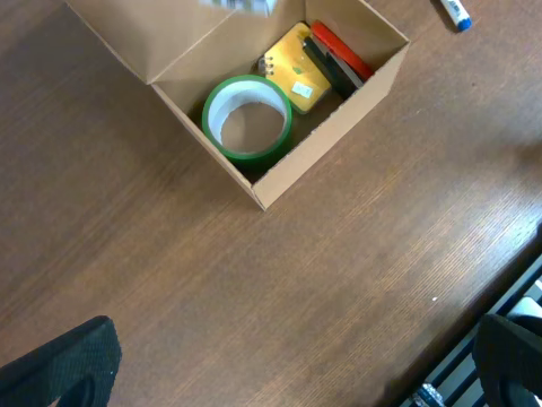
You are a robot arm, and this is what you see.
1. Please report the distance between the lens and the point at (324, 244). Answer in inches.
About 15.2 inches.
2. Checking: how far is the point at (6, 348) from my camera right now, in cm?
Roughly 40.3 centimetres from the viewpoint.
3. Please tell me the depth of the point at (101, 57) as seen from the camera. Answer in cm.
Maybe 45.6 centimetres.
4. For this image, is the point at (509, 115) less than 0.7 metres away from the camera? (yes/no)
yes
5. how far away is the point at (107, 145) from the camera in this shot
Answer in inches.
Depth: 17.1 inches.
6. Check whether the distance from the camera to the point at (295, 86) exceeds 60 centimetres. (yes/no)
no
